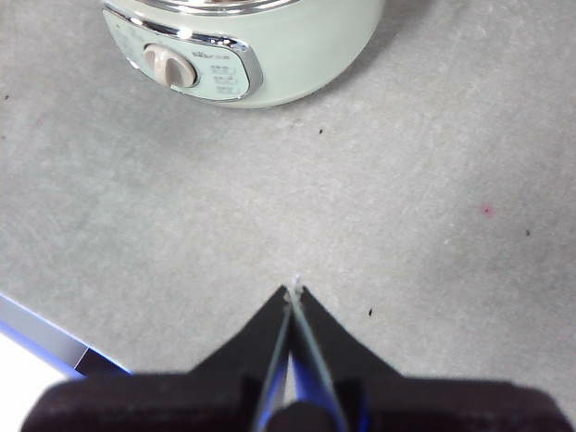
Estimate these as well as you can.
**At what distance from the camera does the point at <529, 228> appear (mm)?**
It's roughly 348mm from the lens.

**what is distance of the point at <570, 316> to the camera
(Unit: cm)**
Somewhere near 33.0cm.

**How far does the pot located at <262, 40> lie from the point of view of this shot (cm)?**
About 28.1cm.

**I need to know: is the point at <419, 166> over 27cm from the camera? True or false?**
True

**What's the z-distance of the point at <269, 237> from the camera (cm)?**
36.0cm from the camera.

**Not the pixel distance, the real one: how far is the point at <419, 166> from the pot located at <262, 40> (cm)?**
I'd say 17.5cm.

